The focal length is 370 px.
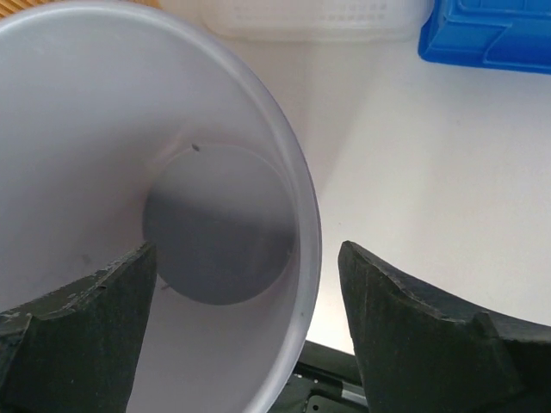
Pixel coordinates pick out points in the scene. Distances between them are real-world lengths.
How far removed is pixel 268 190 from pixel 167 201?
12.5cm

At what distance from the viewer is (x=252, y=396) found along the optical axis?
0.548 ft

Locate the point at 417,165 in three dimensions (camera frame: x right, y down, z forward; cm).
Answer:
(15.5, -4.5, 41.6)

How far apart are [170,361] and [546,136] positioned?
0.427 m

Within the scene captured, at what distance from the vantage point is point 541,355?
5.0 cm

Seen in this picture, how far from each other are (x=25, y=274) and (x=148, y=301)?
204 mm

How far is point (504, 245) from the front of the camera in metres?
0.405

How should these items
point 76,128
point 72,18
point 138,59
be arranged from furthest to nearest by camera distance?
1. point 76,128
2. point 138,59
3. point 72,18

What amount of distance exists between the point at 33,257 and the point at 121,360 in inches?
9.04

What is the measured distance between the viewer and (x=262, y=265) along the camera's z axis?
435 mm

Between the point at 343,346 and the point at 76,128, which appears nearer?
the point at 76,128

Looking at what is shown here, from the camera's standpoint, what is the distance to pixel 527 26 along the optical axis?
1.109 ft

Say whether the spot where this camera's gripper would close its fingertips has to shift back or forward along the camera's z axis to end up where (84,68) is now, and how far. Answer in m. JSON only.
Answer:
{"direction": "forward", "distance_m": 0.086}

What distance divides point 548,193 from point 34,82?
1.560 ft

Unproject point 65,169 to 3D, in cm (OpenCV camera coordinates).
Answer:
(-17.5, -3.1, 29.6)

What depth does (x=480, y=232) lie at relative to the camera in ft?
1.337

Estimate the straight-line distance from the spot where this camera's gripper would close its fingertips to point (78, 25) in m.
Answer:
0.157

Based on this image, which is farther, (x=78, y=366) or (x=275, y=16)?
(x=275, y=16)

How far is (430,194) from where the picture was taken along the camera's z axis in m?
0.414

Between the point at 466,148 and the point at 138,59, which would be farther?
the point at 466,148

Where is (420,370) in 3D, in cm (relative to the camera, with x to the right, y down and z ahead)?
(3.1, 3.6, 8.2)

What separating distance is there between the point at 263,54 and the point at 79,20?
0.276 m

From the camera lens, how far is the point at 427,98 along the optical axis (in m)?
0.415

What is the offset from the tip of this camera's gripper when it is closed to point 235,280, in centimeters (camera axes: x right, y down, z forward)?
(-3.7, 7.0, 28.9)

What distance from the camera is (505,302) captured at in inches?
15.91

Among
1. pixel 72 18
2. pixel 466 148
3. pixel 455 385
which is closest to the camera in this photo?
pixel 455 385

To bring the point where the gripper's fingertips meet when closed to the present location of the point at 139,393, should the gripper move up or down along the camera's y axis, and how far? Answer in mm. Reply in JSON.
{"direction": "down", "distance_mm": 107}
